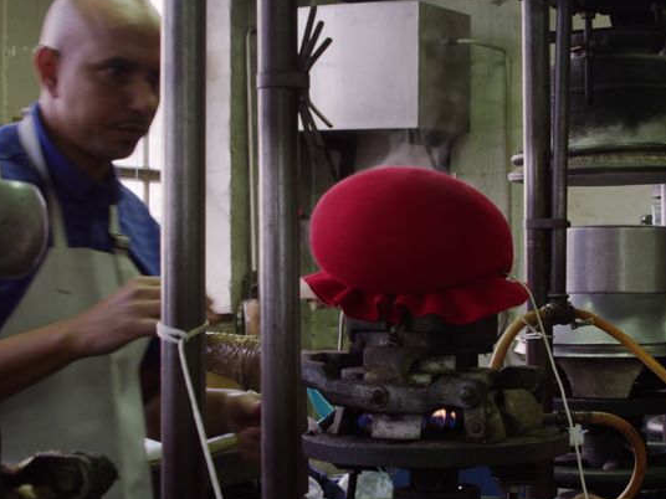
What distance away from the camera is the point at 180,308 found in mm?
1051

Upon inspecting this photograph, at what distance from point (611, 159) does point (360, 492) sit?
203 centimetres

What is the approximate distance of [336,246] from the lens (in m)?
1.41

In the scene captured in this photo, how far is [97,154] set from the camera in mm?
1737

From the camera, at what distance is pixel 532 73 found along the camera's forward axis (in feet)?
6.73

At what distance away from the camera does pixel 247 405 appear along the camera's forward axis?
1732 mm

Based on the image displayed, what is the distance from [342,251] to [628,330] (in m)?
1.04

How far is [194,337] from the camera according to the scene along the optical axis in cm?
107

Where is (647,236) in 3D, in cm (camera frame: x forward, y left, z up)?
(237, -61, 2)

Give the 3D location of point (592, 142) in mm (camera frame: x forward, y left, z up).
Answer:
(2183, -459, 191)

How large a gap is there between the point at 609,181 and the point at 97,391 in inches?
43.5

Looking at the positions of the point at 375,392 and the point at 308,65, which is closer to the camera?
the point at 308,65

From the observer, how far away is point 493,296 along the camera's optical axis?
1.44 metres

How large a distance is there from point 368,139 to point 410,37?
640 mm

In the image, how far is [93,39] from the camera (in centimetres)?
168

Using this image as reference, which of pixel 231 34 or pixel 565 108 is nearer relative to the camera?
pixel 565 108

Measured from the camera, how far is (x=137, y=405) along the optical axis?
70.2 inches

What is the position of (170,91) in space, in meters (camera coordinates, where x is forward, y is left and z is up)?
(1.04, 0.13, 0.13)

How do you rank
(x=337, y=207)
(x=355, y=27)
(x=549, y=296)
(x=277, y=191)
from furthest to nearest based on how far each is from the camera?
1. (x=355, y=27)
2. (x=549, y=296)
3. (x=337, y=207)
4. (x=277, y=191)

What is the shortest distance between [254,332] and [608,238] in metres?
2.20

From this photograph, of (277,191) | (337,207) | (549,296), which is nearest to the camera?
(277,191)

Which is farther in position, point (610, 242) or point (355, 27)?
point (355, 27)

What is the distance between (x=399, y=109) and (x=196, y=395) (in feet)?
16.2
